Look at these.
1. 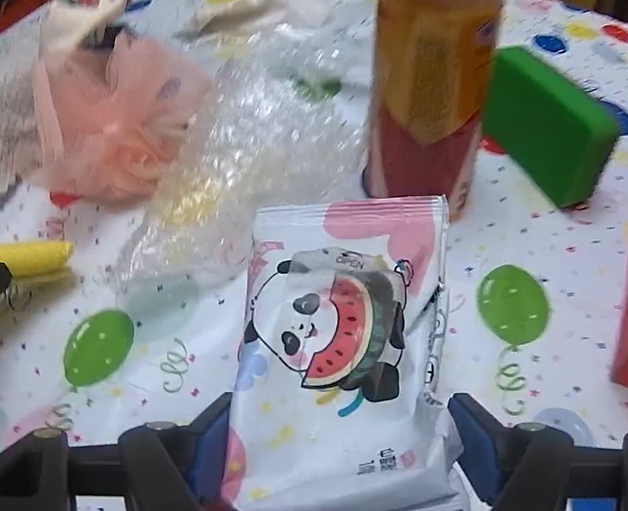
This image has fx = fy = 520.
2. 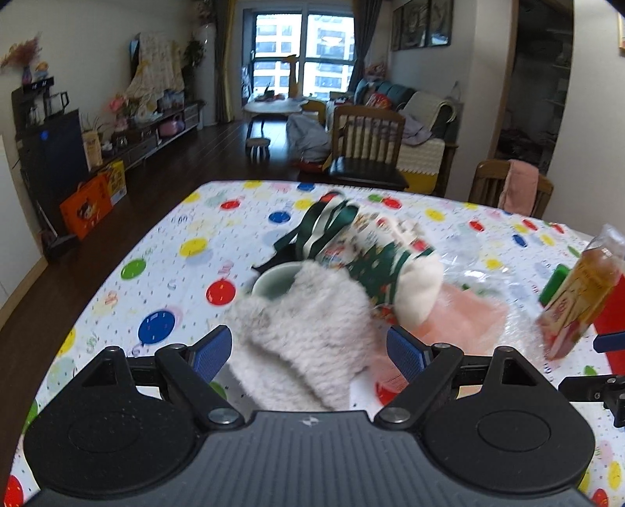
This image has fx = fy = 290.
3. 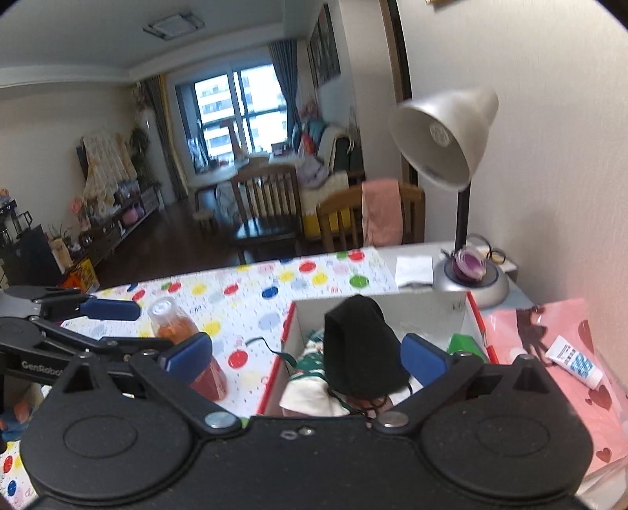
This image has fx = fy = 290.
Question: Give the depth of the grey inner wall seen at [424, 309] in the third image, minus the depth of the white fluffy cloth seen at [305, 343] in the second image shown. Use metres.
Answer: 0.22

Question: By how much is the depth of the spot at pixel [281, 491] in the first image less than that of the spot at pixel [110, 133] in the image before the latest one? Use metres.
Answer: 2.10

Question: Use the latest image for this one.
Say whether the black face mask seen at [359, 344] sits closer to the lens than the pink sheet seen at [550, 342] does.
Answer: Yes.

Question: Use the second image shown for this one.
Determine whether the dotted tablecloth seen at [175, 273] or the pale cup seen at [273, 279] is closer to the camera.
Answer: pale cup

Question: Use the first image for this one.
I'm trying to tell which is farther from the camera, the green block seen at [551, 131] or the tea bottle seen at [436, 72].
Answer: green block

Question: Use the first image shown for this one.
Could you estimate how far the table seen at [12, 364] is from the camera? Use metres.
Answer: 0.26

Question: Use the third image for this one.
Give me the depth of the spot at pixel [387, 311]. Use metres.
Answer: 0.43

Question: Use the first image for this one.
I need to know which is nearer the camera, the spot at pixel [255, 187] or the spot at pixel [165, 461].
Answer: spot at pixel [165, 461]

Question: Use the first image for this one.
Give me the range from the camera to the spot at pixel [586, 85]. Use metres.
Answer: 0.42

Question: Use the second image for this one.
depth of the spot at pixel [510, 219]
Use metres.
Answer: 0.57

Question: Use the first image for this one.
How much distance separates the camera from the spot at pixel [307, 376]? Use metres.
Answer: 0.13

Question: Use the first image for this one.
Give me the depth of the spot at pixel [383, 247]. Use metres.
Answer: 0.16

